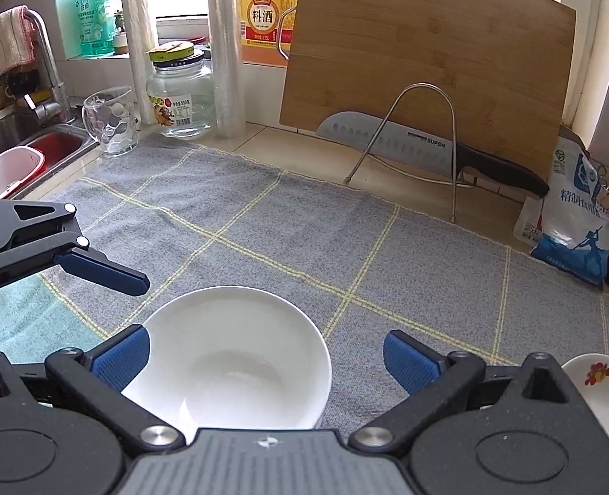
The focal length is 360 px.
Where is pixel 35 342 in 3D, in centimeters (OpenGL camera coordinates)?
(-24.7, -9.0, -26.1)

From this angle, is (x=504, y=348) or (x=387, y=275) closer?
(x=504, y=348)

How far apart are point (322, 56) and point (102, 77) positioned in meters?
0.579

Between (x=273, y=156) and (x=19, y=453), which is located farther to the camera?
(x=273, y=156)

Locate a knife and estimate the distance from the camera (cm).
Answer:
(417, 149), 41.1 cm

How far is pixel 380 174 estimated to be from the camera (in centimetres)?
48.7

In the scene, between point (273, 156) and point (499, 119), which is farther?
point (273, 156)

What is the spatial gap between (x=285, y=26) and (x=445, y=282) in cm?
41.7

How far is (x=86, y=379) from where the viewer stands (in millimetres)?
69

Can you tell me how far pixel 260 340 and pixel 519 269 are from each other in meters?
0.314

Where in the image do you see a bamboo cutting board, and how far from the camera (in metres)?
[426,71], 0.379 metres

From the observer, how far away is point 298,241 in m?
0.381

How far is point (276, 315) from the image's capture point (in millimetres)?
211

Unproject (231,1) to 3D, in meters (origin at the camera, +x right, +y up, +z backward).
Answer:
(-0.092, 0.342, -0.415)

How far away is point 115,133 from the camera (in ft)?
1.613

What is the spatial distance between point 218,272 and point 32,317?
0.656 ft

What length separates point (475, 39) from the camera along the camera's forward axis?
0.342 m

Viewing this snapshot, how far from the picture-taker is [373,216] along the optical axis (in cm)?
41.9

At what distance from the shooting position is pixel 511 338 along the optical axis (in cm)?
29.8
